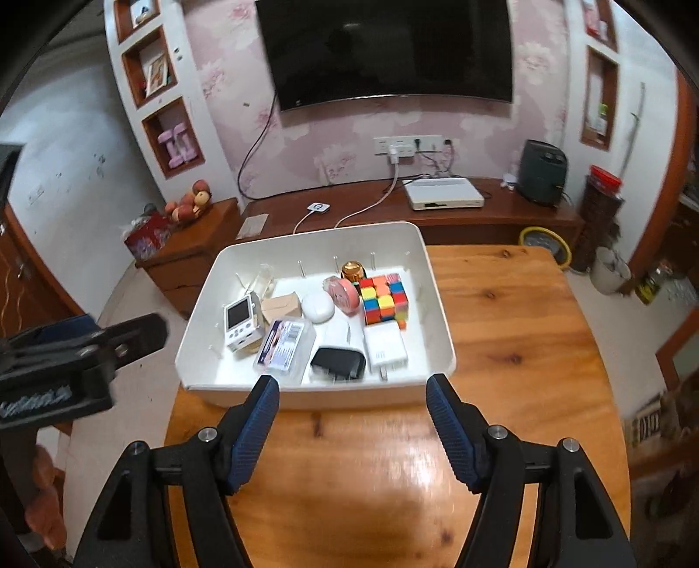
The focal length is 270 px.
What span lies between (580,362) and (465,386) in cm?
19.1

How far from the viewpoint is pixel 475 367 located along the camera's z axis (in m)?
0.307

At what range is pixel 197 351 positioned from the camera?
12.03 inches

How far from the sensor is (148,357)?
1.199 m

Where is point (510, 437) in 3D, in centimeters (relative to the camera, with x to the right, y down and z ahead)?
(5.0, 4.1, 6.9)

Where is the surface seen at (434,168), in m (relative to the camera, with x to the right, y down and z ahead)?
(0.407, -0.701, 1.181)

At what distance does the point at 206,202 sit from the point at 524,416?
1.341 m

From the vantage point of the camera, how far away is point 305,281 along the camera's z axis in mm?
435

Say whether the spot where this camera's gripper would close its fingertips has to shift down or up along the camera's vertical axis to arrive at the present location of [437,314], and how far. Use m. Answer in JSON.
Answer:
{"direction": "up", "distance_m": 0.030}

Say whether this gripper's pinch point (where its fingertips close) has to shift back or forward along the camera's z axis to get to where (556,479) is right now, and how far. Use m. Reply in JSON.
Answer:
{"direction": "back", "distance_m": 0.078}

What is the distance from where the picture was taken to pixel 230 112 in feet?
2.993

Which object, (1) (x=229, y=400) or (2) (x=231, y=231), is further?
(2) (x=231, y=231)

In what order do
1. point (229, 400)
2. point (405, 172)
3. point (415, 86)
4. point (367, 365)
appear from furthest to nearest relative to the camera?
point (405, 172)
point (415, 86)
point (367, 365)
point (229, 400)

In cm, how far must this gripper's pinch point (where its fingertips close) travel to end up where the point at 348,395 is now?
13.4

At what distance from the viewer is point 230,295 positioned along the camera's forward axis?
0.407m

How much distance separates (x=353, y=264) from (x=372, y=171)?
1.042 metres

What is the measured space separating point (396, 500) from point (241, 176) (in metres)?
1.456

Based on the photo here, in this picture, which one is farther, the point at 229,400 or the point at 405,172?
the point at 405,172

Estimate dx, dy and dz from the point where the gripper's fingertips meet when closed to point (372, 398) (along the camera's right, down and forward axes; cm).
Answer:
(1.8, 5.5, 13.6)

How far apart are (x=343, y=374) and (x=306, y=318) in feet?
0.420

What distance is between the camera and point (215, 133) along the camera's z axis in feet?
3.032

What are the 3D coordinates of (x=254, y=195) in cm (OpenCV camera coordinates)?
(-53.3, -61.1, 130.0)

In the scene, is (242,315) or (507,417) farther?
(242,315)

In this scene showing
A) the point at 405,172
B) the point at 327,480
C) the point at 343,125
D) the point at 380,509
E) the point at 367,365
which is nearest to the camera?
the point at 380,509

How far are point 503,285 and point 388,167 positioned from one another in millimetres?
1044

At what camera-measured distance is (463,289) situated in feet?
1.271

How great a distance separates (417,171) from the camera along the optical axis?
120.3 cm
